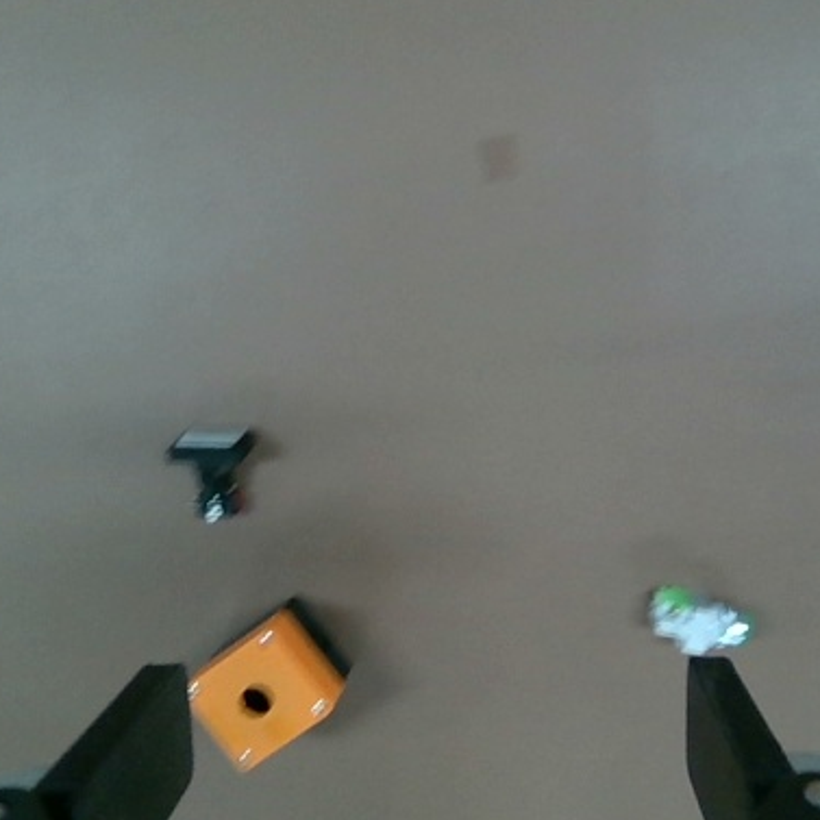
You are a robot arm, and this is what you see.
Tell me the width of the box in the real world. Give it in cm. Round it. Format: JSON
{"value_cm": 9}
In this picture, how far from the camera is the box? Give it in cm. Round it. Format: JSON
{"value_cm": 56}
